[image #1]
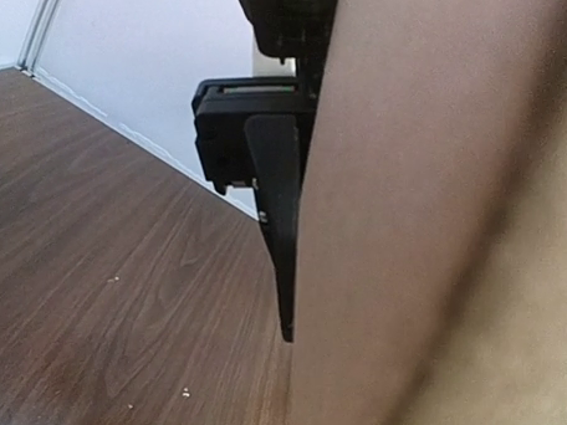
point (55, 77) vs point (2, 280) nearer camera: point (2, 280)
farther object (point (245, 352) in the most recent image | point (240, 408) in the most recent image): point (245, 352) in the most recent image
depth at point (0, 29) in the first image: 49.4 cm
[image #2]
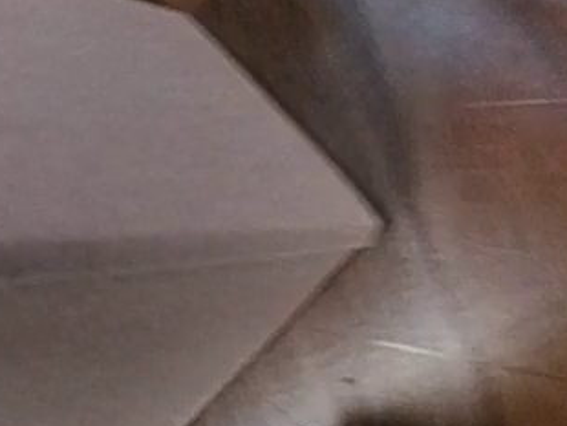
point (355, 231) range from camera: 10.5 cm
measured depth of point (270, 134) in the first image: 14.7 cm
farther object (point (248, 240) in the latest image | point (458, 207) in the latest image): point (458, 207) in the latest image
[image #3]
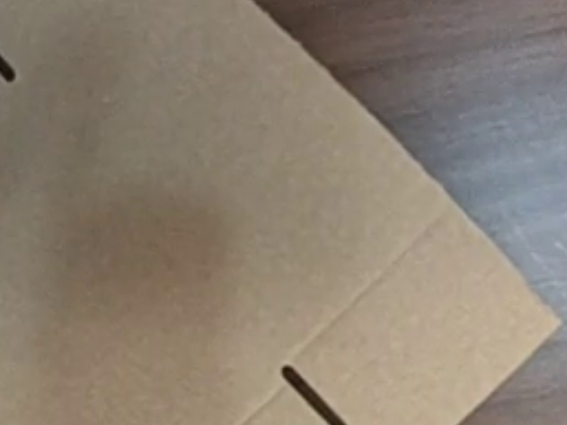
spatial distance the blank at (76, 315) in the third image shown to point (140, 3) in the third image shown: 8.7 cm
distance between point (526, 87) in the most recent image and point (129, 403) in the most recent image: 13.2 cm
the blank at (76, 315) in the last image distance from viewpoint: 19.3 cm
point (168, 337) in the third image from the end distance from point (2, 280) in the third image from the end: 16.1 cm
